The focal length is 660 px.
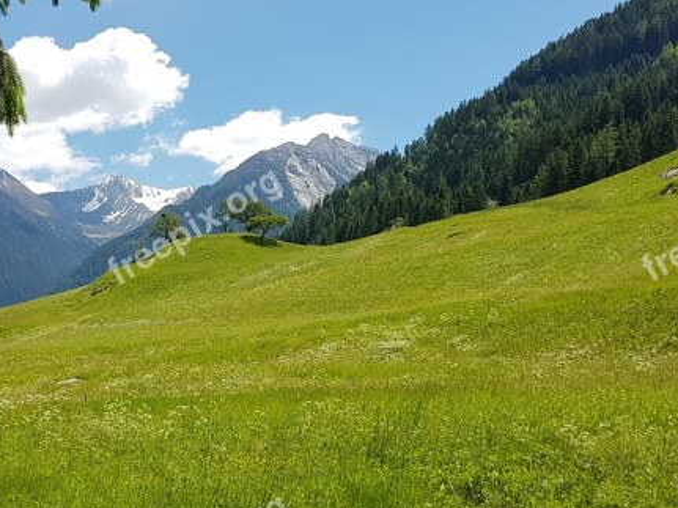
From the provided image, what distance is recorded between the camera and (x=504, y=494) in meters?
13.0

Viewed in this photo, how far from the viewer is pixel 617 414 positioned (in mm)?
17273

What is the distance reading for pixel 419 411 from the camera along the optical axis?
1897 cm

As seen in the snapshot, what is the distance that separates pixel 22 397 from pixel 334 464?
2279cm

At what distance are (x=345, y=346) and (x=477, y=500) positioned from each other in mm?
27826

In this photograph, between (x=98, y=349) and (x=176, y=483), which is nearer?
(x=176, y=483)

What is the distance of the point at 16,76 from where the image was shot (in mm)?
7890

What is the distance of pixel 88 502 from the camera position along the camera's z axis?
41.3 feet

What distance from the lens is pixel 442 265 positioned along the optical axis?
217 ft

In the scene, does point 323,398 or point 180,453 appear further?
point 323,398

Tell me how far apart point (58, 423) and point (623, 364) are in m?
21.7

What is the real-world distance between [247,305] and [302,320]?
15031 millimetres

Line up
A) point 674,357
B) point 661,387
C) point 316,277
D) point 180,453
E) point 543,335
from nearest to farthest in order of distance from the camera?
1. point 180,453
2. point 661,387
3. point 674,357
4. point 543,335
5. point 316,277

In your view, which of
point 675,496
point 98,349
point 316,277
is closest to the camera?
point 675,496

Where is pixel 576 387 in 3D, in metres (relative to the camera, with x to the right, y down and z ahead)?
(7.34, 4.25, 22.19)

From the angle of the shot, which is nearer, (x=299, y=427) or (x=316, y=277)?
(x=299, y=427)

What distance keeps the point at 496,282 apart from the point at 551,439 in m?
41.3

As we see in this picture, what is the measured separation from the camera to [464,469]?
14.2m

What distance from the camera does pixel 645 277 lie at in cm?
4532

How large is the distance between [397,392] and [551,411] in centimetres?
613

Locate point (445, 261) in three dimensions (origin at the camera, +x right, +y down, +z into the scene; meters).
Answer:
(10.08, 0.85, 67.01)

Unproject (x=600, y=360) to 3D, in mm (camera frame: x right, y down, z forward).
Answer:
(10710, 4524, 29612)

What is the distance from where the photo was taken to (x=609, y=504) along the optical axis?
12403 mm
